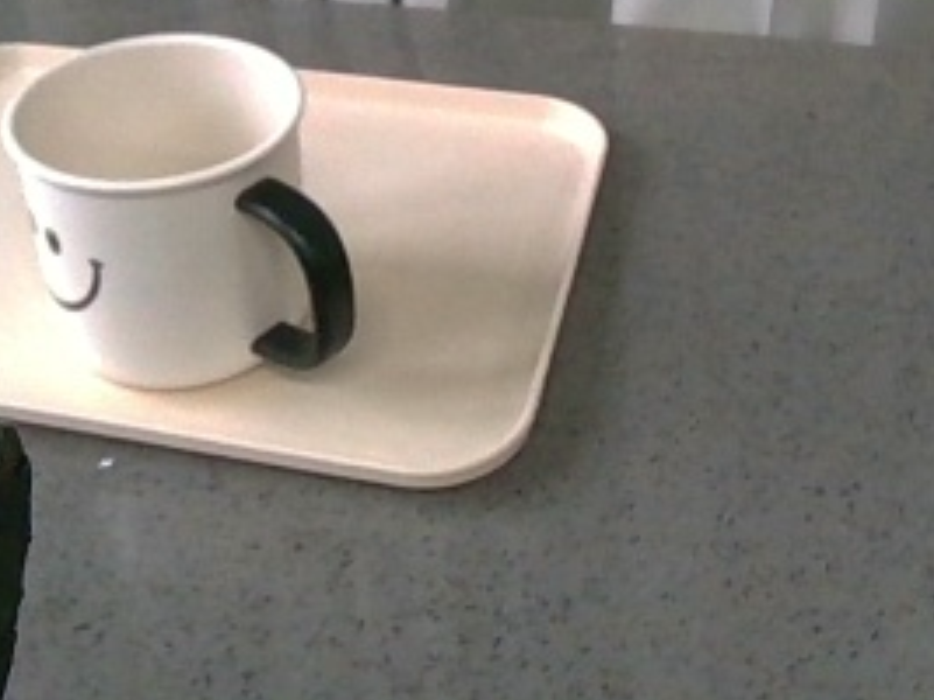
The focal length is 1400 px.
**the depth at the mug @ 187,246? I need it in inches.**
16.4

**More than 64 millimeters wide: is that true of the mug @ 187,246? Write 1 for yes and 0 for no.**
1

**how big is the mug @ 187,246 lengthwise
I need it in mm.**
119

